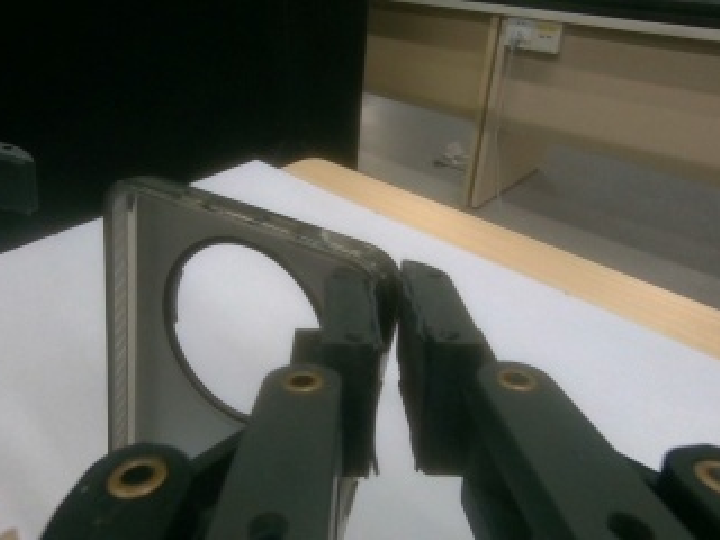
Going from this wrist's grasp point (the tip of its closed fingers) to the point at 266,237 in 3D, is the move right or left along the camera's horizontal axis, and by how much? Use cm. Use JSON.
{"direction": "left", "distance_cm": 2.6}

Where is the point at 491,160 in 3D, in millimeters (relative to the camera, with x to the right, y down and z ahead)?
(488, -406, 1843)

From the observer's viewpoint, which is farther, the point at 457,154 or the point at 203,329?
the point at 457,154

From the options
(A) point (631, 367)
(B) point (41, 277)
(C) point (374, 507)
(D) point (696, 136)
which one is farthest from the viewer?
(D) point (696, 136)

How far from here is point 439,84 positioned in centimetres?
180.7

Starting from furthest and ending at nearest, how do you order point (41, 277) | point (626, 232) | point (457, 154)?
point (457, 154)
point (626, 232)
point (41, 277)

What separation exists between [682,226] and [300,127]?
1467 millimetres

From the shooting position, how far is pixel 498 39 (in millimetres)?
1580

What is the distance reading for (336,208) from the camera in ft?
1.682

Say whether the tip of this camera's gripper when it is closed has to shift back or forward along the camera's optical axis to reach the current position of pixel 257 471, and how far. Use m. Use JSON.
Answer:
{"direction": "back", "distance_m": 0.061}

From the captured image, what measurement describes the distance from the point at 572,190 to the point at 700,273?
24.36 inches

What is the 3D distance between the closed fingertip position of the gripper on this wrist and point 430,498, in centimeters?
18.2

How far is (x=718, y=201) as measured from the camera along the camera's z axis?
2053 mm

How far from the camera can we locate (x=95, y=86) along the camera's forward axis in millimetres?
994

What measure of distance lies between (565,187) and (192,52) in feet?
5.212

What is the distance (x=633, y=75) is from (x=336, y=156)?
34.82 inches

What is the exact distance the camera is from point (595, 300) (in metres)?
0.424

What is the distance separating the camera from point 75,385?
0.305 m

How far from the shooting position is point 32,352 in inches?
12.85

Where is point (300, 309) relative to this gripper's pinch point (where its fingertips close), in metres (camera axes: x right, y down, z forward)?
(-0.050, 0.023, 0.263)

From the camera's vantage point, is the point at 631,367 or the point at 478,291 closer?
the point at 631,367

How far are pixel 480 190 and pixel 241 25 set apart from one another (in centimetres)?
104.2

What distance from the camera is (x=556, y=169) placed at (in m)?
2.257

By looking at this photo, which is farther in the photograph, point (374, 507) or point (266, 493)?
point (374, 507)

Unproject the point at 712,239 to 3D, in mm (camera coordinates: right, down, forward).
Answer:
(1267, -110, 1804)

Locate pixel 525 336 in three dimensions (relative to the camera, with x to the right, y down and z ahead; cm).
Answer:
(11.9, 4.8, 35.7)

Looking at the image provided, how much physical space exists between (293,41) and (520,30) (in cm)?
70.1
